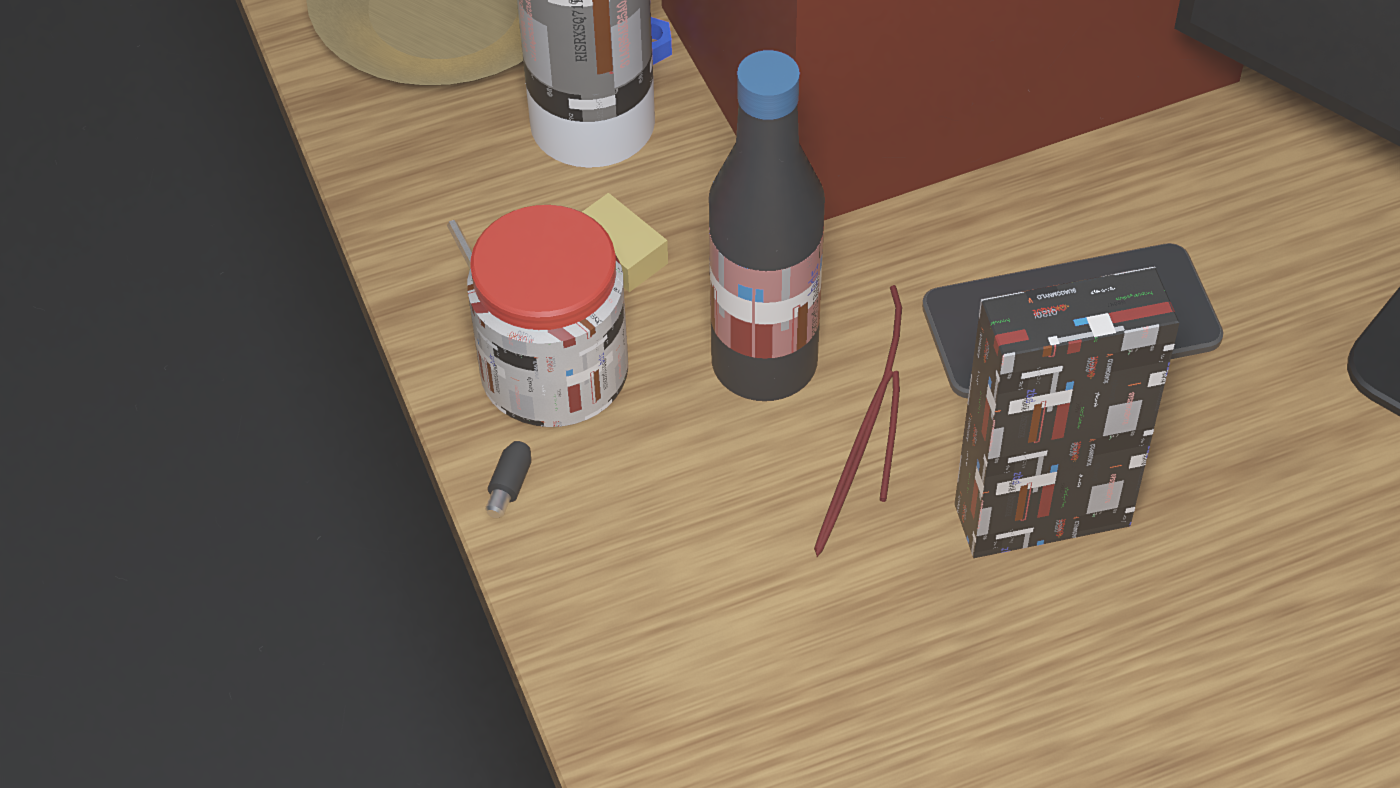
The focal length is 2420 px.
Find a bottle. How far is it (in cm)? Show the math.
Position in the image: (766, 241)
Endpoints: (709, 225), (823, 225)
Span in the image = 823 - 709 = 114 px
Real span ≈ 5.9 cm
Distance = focal length × real span / span in the image = 2420 × 5.9 / 114 = 125.2 cm
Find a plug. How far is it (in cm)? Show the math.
Position in the image: (508, 478)
Endpoints: (492, 516), (522, 442)
Span in the image = √((522 - 492)² + (516 - 442)²) = 80 px
Real span ≈ 4.5 cm
Distance = focal length × real span / span in the image = 2420 × 4.5 / 80 = 136.1 cm
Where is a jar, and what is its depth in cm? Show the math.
Position in the image: (548, 315)
Endpoints: (534, 205), (565, 425)
Span in the image = √((565 - 534)² + (425 - 205)²) = 222 px
Real span ≈ 12.2 cm
Distance = focal length × real span / span in the image = 2420 × 12.2 / 222 = 133.0 cm
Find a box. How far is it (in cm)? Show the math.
Position in the image: (1062, 409)
Endpoints: (968, 400), (1154, 424)
Span in the image = √((1154 - 968)² + (424 - 400)²) = 188 px
Real span ≈ 9.5 cm
Distance = focal length × real span / span in the image = 2420 × 9.5 / 188 = 122.3 cm
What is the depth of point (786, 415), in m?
1.336
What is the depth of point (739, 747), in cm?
121.7
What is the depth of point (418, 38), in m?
1.504
